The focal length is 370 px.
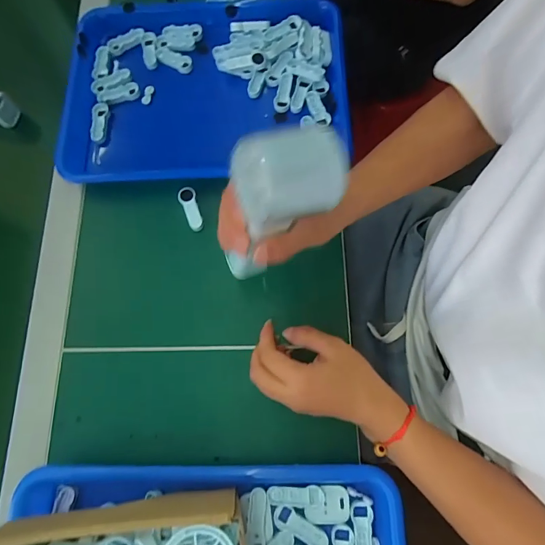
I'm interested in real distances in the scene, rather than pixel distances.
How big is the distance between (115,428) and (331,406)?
21.3 centimetres

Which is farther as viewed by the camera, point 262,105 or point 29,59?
point 29,59

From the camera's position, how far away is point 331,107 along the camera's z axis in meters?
0.43

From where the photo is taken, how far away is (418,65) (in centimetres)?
75.4

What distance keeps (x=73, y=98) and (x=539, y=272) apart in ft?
1.59

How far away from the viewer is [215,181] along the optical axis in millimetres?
402

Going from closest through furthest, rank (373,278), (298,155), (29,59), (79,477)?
(298,155) → (79,477) → (373,278) → (29,59)

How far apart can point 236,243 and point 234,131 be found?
0.21m

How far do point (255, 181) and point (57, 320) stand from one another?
343mm

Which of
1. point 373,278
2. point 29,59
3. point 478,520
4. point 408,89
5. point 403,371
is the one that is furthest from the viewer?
point 29,59

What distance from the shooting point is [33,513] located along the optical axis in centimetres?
32.0

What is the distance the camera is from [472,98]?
0.30 meters

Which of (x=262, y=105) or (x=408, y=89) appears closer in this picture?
(x=262, y=105)

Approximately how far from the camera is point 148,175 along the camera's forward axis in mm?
401

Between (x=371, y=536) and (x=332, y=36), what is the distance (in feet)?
1.77

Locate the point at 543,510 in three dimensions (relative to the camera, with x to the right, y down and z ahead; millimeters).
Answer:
(183, 161, 259)

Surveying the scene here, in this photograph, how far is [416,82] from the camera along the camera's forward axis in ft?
2.56

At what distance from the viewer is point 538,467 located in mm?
220

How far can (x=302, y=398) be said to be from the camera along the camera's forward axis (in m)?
0.32

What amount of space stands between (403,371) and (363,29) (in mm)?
598

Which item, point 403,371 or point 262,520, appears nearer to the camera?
point 262,520

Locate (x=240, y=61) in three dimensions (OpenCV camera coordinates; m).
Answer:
(-0.038, -0.250, 0.436)

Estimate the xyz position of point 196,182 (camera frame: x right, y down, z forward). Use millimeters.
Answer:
(-83, -99, 405)
